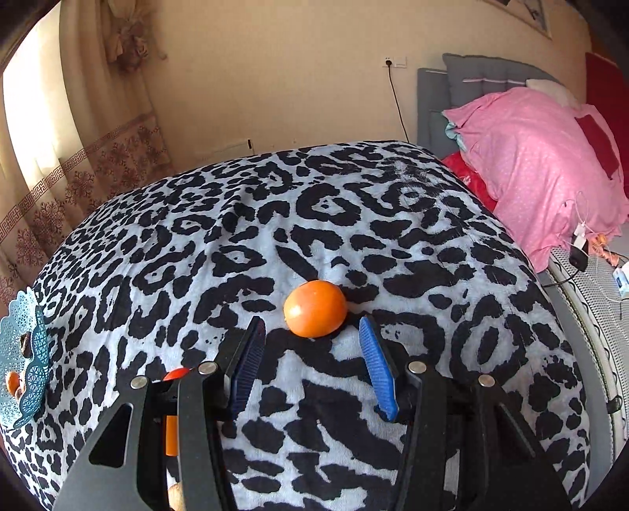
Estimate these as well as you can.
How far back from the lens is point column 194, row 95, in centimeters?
Its depth is about 109.8 centimeters.
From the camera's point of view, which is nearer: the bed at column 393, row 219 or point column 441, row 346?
Pretty sure it's point column 441, row 346.
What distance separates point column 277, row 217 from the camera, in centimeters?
Roughly 24.9 centimeters from the viewpoint.
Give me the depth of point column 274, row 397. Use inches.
Roughly 5.3 inches from the viewpoint.
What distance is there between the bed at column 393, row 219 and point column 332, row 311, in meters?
Best guess: 0.127 meters.
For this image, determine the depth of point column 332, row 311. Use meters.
Somewhere near 0.148 meters.
